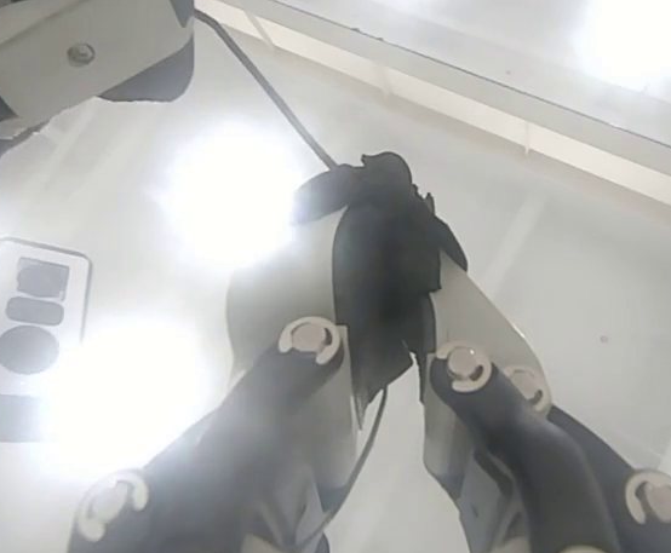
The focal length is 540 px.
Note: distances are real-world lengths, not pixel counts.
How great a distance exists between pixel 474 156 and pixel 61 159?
4638 mm

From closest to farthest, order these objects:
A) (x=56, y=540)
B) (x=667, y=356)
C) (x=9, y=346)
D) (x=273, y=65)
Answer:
(x=9, y=346) < (x=667, y=356) < (x=56, y=540) < (x=273, y=65)

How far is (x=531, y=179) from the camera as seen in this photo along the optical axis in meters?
5.420

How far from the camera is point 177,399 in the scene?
581.8cm

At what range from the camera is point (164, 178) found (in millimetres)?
6331

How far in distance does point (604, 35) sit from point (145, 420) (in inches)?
234.51

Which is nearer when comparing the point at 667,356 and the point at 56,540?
the point at 667,356

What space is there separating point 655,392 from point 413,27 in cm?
447.0

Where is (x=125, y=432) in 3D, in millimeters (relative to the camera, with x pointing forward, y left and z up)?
(5885, 2032, -1506)

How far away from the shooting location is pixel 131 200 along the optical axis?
625.4cm

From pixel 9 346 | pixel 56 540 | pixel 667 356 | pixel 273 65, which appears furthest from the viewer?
pixel 273 65

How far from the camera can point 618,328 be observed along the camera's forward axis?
521.7cm

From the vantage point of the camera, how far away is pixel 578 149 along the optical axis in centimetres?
475.6

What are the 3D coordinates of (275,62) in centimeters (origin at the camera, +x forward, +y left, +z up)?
(644.5, 67.9, 264.2)

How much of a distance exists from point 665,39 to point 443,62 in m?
2.122

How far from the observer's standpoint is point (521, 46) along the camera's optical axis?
5020mm

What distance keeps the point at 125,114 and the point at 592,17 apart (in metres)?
5.269

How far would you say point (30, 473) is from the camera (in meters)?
5.926

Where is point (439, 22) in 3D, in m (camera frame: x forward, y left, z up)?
(5.295, -1.109, 2.679)

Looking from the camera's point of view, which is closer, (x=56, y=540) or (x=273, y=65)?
(x=56, y=540)

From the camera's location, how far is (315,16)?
567.6cm

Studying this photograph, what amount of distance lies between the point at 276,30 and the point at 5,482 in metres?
5.422
